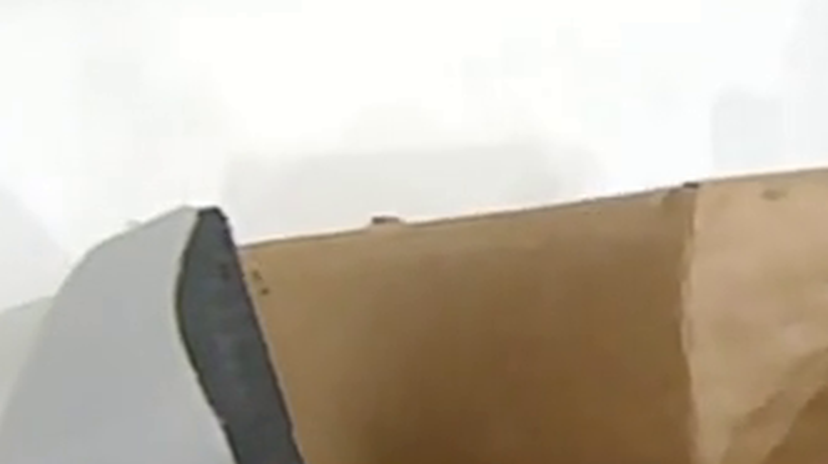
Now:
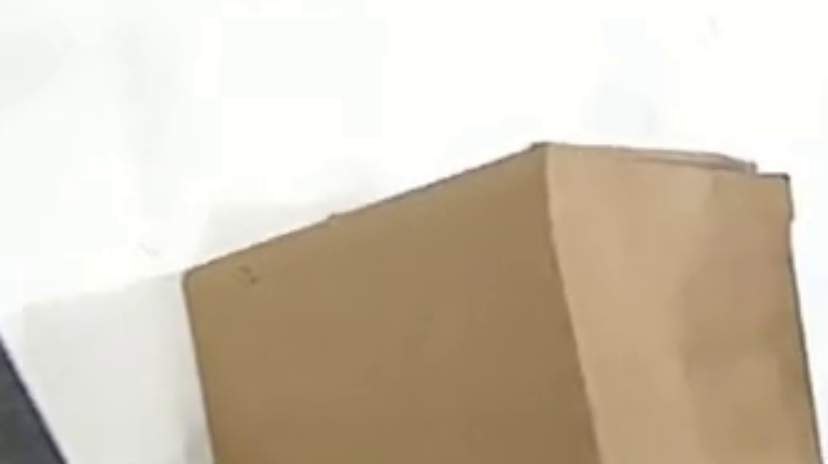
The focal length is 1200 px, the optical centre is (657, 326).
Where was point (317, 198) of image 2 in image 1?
[391, 133]
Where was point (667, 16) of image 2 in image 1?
out of view
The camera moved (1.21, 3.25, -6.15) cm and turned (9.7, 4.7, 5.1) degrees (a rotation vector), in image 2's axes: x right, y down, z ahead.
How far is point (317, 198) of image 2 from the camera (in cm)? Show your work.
Same point in image 1: (391, 133)
Lens distortion: small
Corrected for the turn = (391, 133) rotated by (-9.7, -4.7, -5.1) degrees = (282, 365)
Parallax in y = 365 - 198 = 167 px
Pixels from centre = 365 - 326 = 39 px
Depth = (focal length × move down - pixels from centre × move ahead) / parallax = (1200 × 3.25 - 39 × (-6.15)) / 167 = (3900 - (-239.85)) / 167 = 4139.85 / 167 = 24.8 cm
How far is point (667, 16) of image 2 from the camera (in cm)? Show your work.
Same point in image 1: out of view, so can't triangulate
Depth ≈ 41.0 cm
